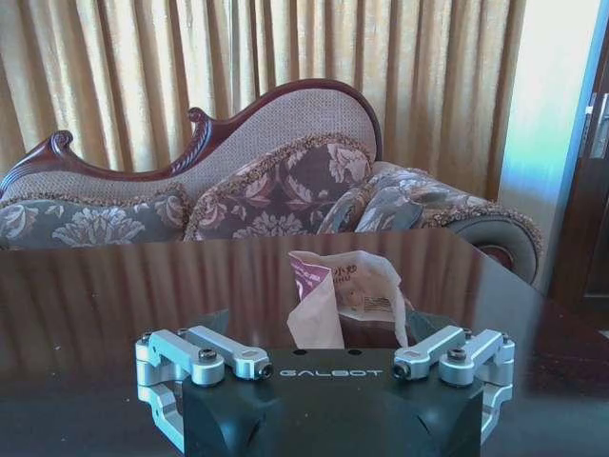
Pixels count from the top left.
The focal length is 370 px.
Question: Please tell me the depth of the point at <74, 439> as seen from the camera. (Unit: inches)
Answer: ~8.4 inches

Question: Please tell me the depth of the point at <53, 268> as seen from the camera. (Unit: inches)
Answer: ~16.9 inches

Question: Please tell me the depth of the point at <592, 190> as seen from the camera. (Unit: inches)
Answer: ~57.8 inches

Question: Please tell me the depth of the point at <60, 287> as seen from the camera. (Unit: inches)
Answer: ~15.1 inches

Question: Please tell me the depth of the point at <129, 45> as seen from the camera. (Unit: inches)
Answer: ~75.2 inches

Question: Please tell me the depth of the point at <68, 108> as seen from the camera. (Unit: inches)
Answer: ~77.8 inches

